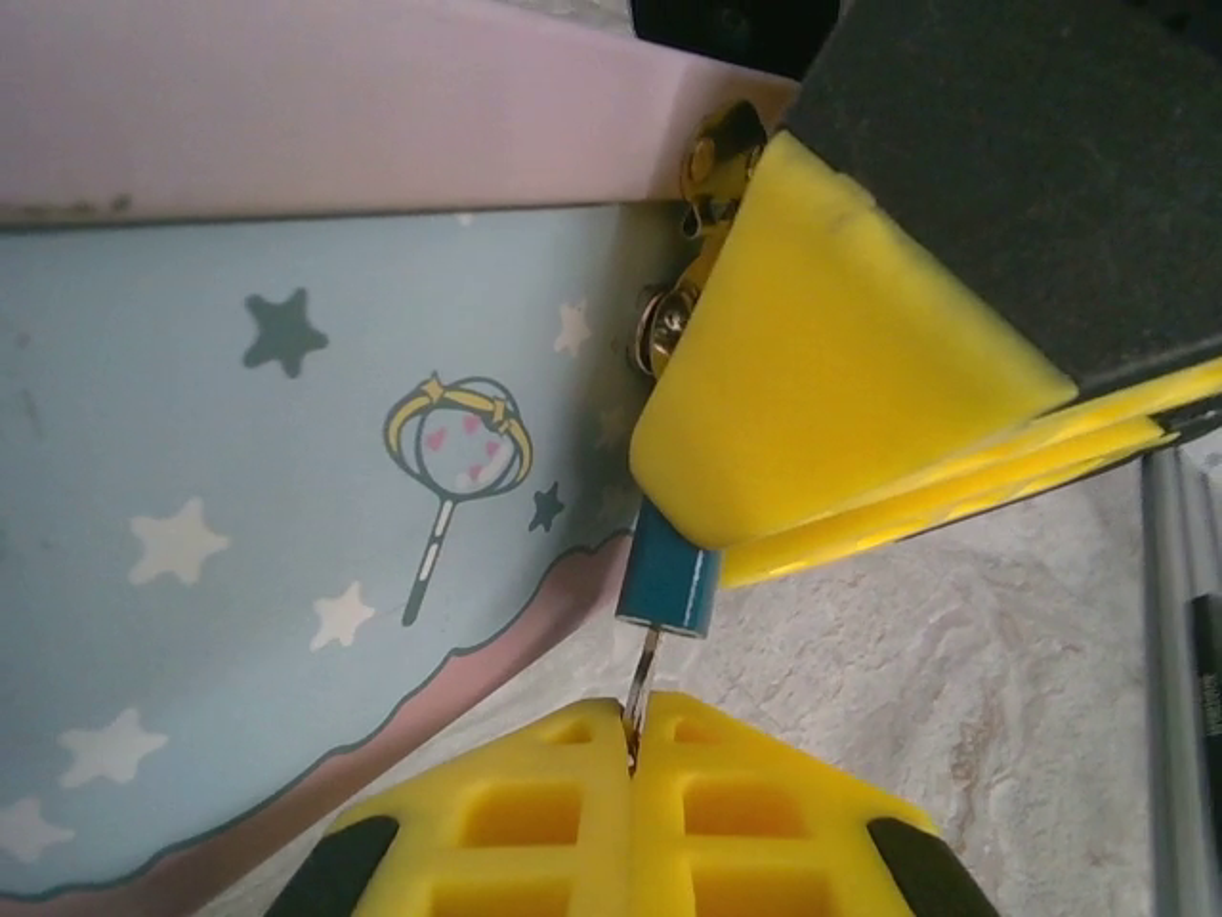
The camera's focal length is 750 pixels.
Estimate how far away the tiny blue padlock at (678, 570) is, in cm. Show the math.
True size ≈ 1.1 cm
Edge pixels: (629, 559), (719, 580)
Size in pixels = √((719 - 629)² + (580 - 559)²) = 92 px
Depth = focal length × true size / size in pixels = 750 × 1.1 / 92 = 9.0 cm
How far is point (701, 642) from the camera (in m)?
0.22
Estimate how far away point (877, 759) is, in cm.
22.9
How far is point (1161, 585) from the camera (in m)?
0.43
